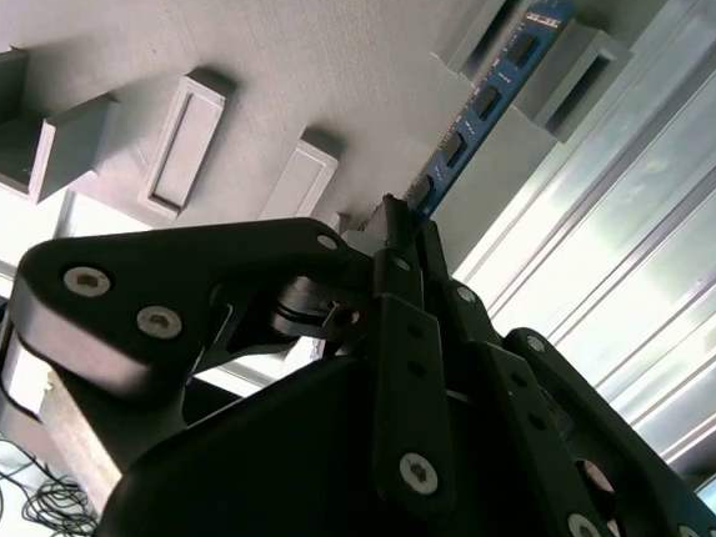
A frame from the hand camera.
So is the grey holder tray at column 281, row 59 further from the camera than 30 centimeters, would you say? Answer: No
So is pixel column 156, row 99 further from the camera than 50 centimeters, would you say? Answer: No
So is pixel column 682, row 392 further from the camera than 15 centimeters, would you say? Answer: Yes
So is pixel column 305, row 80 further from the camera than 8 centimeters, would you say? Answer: Yes
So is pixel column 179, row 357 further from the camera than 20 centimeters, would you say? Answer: No
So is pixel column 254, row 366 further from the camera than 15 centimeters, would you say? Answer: Yes
